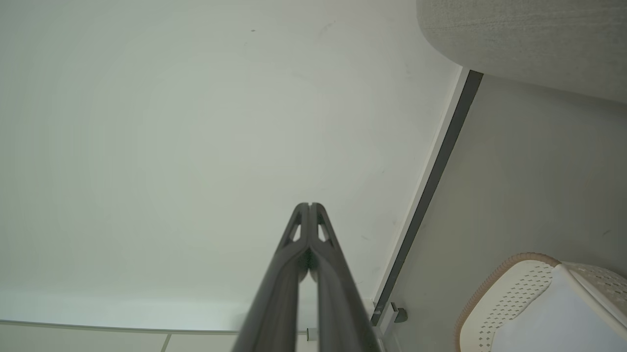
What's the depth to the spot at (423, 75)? 61.2 cm, roughly.
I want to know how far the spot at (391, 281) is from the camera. Roughly 104.0 cm from the viewpoint.
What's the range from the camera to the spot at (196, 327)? That's 115.2 cm.
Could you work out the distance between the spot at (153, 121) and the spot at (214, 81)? roughly 20.7 cm
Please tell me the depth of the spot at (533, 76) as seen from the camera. Its depth is about 23.7 cm.
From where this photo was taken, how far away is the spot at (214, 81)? Roughly 59.0 cm from the viewpoint.
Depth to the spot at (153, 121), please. 62.9 cm.
